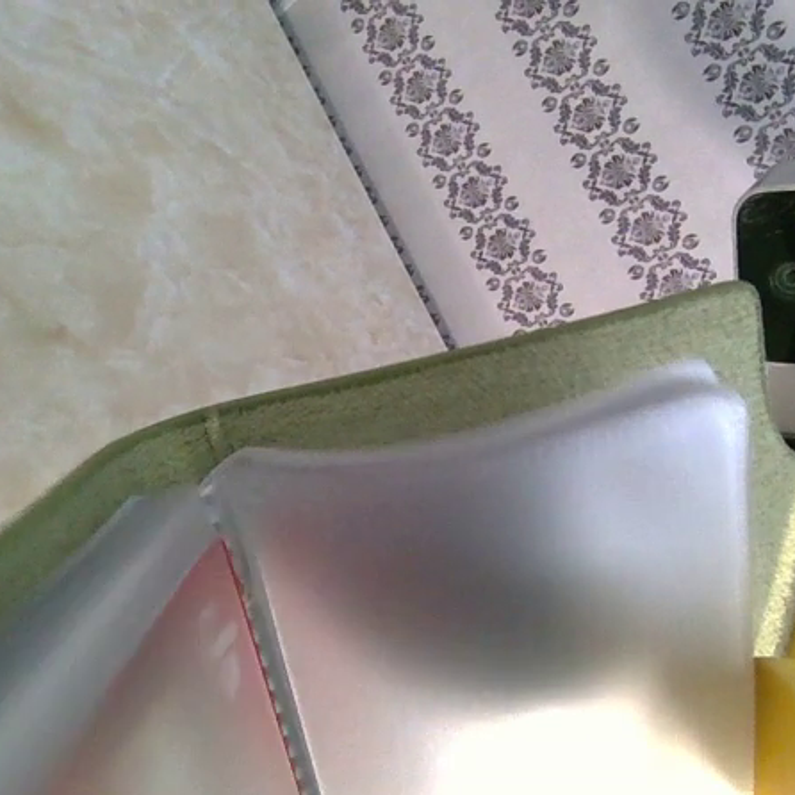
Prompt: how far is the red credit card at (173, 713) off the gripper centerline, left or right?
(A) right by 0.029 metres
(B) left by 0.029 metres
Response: B

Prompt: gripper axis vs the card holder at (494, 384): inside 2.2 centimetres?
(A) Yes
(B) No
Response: B

